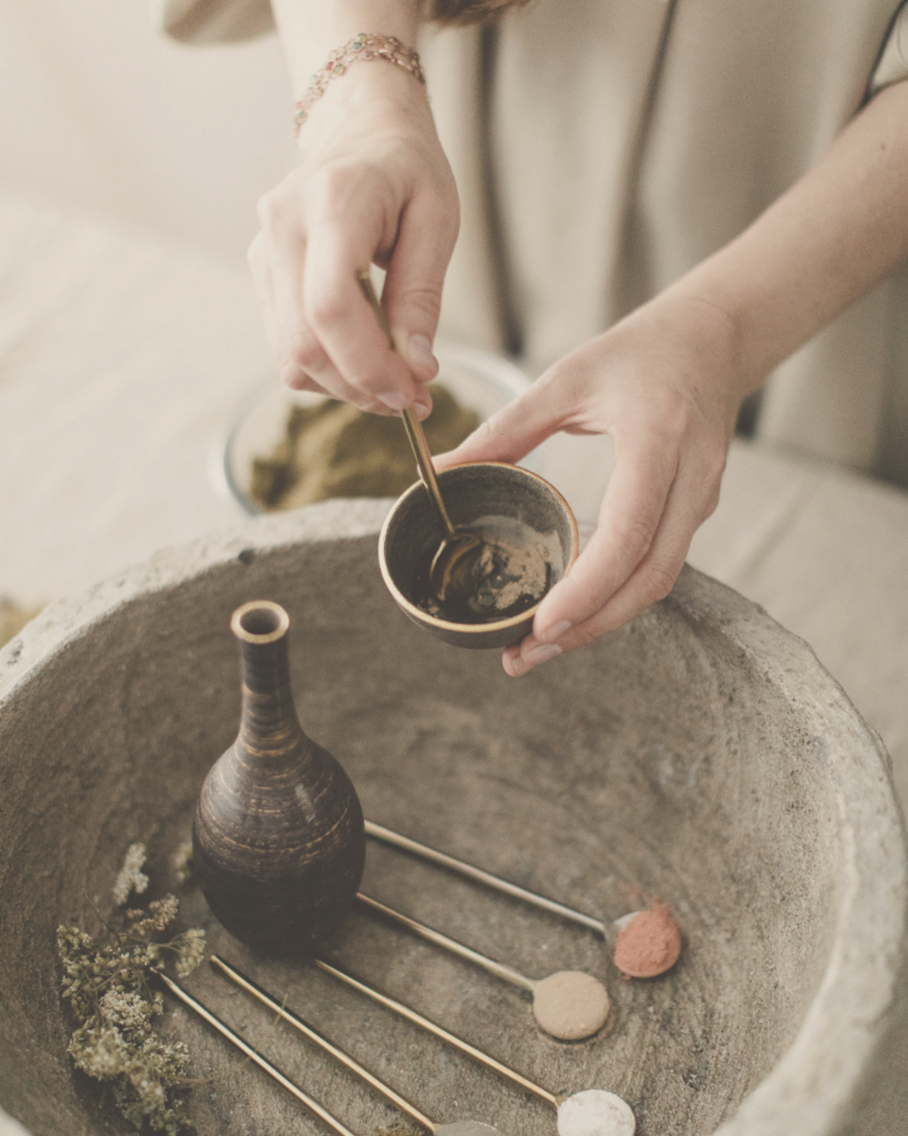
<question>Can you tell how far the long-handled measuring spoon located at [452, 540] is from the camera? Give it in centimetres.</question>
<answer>48.0 cm</answer>
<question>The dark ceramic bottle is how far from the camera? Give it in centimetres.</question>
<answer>44.3 cm</answer>
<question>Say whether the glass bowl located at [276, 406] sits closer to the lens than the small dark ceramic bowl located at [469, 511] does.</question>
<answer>no</answer>
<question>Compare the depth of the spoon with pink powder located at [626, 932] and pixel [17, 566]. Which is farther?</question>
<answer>pixel [17, 566]</answer>
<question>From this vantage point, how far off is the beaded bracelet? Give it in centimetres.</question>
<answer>48.4 cm</answer>
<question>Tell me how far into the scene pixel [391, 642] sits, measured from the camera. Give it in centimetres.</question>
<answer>54.6 cm</answer>
